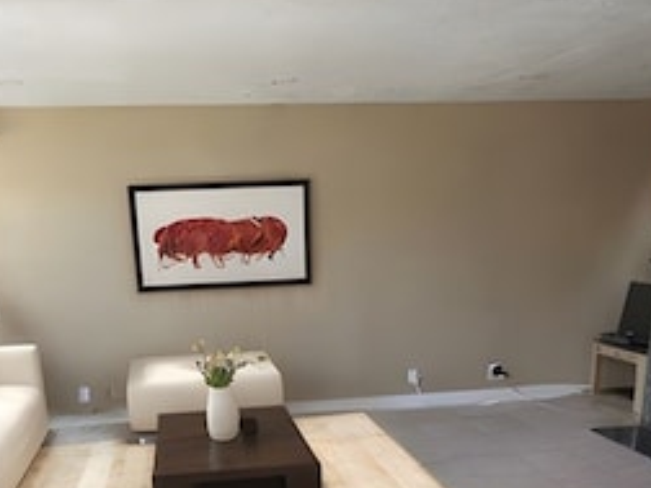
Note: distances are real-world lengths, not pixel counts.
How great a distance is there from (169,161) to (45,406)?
212cm

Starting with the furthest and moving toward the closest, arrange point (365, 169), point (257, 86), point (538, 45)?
point (365, 169), point (257, 86), point (538, 45)

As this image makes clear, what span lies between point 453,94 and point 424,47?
1.33 m

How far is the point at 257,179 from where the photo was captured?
4.42 metres

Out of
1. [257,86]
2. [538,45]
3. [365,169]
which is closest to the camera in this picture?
[538,45]

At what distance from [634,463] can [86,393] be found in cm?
397

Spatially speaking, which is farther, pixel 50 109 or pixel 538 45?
pixel 50 109

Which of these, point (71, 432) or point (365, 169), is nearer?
point (71, 432)

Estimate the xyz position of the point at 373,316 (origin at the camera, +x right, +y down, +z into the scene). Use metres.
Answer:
(0.35, 0.67, 4.67)

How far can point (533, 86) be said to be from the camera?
14.1 ft

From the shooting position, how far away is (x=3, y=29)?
2377 mm

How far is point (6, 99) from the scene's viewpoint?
3675 mm

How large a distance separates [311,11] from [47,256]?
9.50 feet

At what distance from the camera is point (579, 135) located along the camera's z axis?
4.93 m

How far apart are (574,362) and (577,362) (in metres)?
0.02

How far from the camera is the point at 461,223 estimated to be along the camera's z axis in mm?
4787

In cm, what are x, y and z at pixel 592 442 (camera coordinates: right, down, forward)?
(180, 142, 383)

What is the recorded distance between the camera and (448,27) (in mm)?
2813

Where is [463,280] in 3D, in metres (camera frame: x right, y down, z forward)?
(1.14, 0.36, 4.82)

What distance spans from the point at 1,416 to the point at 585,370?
4.78 metres

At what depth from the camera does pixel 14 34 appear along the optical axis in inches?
96.3

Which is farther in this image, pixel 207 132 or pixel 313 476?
pixel 207 132

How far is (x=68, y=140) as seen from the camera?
404 cm
